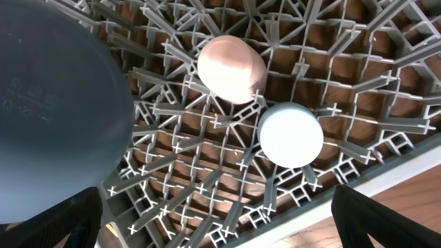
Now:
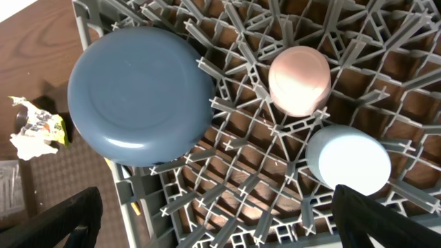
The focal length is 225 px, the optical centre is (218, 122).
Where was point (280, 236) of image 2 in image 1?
[254, 222]
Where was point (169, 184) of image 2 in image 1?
[138, 200]
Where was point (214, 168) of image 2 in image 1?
[180, 172]
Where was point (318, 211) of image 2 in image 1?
[283, 188]
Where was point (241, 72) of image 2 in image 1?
[182, 73]
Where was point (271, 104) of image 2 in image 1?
[216, 97]
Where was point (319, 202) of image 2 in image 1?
[281, 180]
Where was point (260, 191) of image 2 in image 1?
[228, 183]
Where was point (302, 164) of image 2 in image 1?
[258, 148]
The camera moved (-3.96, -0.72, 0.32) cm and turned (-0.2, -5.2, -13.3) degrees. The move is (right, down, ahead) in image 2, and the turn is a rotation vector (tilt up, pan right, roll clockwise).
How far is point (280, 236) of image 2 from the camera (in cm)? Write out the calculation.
Match in image 1: (254, 222)
Lens distortion: small
With the camera's turn undone = (254, 222) rotated by (0.2, 5.2, 13.3) degrees = (251, 231)
Shift in x = 251 − 280 = -29 px
Pixels from centre = 251 − 218 = 33 px
Depth = (focal length × move right − pixels from centre × move ahead) ÷ shift = (225 × (-3.96) − 33 × 0.32) ÷ (-29) = (-891 − 10.56) ÷ (-29) = -901.56 ÷ (-29) = 31.1 cm
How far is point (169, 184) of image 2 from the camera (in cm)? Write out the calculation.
Match in image 1: (138, 200)
Lens distortion: small
With the camera's turn undone = (138, 200) rotated by (0.2, 5.2, 13.3) degrees = (145, 179)
Shift in x = 145 − 169 = -24 px
Pixels from centre = 145 − 218 = -73 px
Depth = (focal length × move right − pixels from centre × move ahead) ÷ shift = (225 × (-3.96) − (-73) × 0.32) ÷ (-24) = (-891 − (-23.36)) ÷ (-24) = -867.64 ÷ (-24) = 36.2 cm
